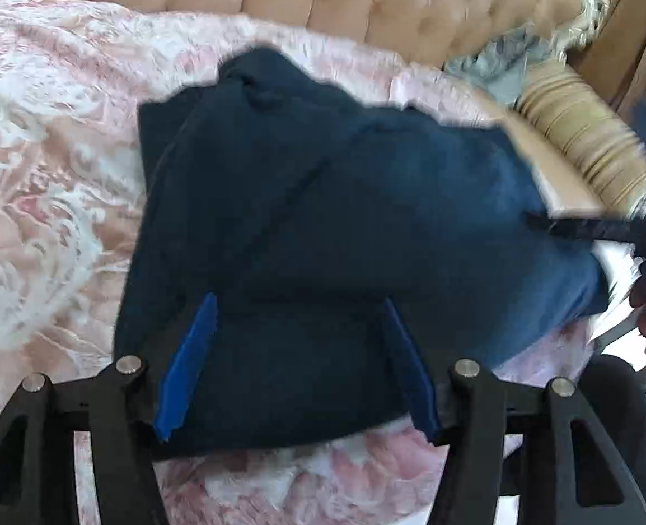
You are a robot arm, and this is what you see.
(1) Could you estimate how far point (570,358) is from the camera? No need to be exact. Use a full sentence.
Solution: From the lens, point (570,358) is about 221 mm away.
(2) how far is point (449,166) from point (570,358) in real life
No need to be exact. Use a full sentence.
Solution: The direct distance between point (570,358) and point (449,166) works out to 192 mm.
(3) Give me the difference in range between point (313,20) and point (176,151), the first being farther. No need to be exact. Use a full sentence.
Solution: With point (176,151) set to zero depth, point (313,20) sits at 391 mm.
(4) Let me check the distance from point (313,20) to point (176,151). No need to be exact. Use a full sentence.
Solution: From point (313,20) to point (176,151) it is 560 mm.
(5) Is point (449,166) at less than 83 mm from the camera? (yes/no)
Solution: No.
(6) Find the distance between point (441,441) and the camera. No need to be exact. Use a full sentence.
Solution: Looking through the camera, point (441,441) is about 68 mm away.
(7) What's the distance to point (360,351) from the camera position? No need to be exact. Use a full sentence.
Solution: Point (360,351) is at a depth of 122 mm.
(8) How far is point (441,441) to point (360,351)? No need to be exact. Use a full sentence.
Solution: Taking depth into account, point (441,441) and point (360,351) are 56 mm apart.
